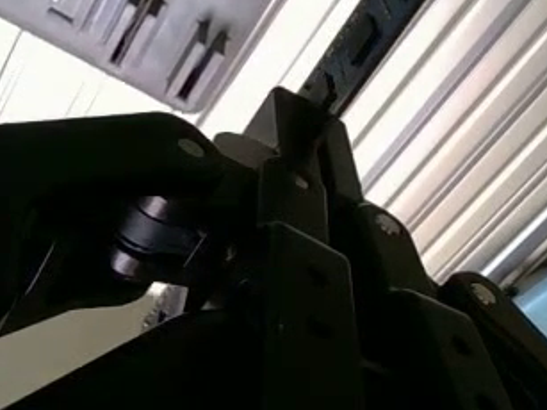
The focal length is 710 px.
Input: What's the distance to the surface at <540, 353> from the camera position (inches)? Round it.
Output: 4 in
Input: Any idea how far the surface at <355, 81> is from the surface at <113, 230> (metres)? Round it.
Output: 0.07 m
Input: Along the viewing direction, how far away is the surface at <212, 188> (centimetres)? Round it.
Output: 11 cm
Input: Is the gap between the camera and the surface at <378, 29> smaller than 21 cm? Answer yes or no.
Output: yes
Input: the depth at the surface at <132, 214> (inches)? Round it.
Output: 4 in
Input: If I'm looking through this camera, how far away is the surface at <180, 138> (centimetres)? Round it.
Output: 11 cm
